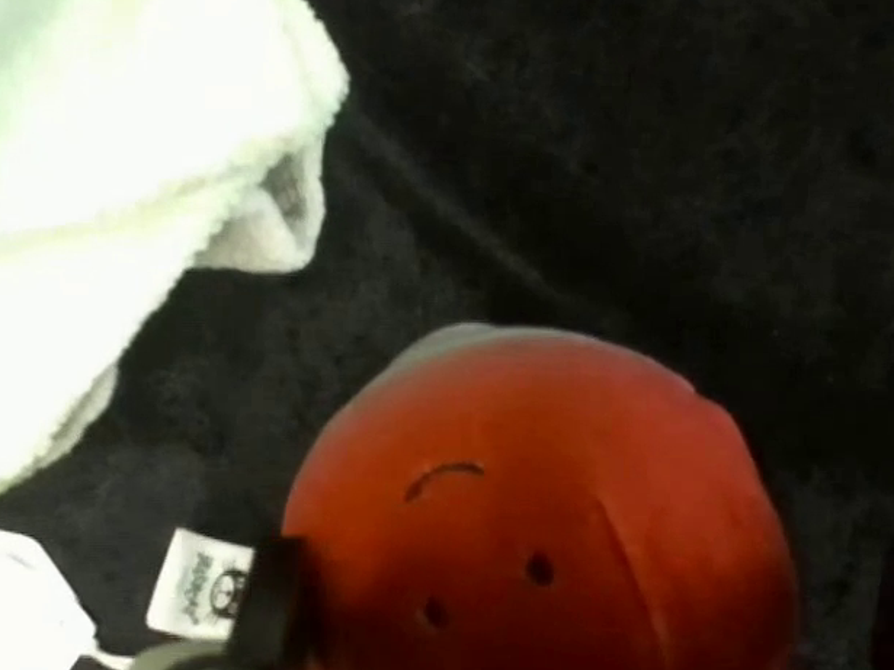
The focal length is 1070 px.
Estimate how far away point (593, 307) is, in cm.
20.0
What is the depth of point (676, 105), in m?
0.193
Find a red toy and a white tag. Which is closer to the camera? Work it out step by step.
Red toy: at (537, 522), depth ≈ 14.1 cm
White tag: at (207, 563), depth ≈ 20.7 cm
Comparison: 14.1 < 20.7
Closer to the camera: red toy
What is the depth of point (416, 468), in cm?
14.7
